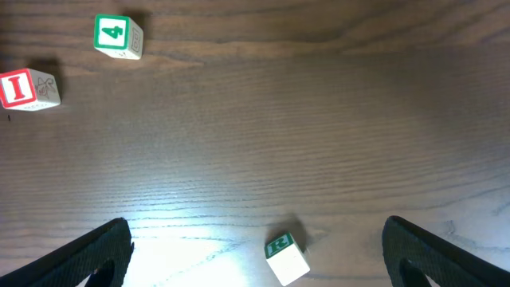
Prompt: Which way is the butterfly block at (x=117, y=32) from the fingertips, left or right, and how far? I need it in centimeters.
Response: left by 11.8 cm

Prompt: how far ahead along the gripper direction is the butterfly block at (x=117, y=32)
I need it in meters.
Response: 0.168 m

